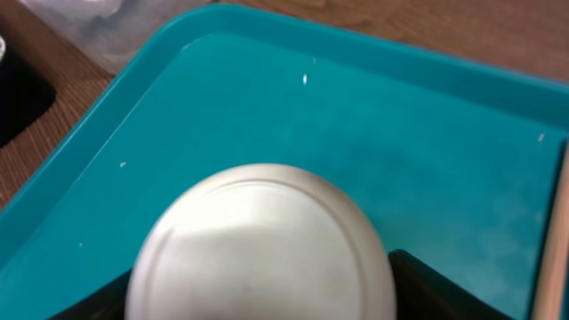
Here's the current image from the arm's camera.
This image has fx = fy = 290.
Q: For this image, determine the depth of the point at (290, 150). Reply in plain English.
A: Along the camera's viewing axis, the point at (290, 150) is 7 inches out.
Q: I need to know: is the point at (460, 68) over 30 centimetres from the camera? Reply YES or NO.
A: NO
